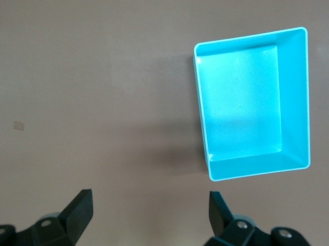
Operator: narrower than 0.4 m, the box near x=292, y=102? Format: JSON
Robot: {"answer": true}
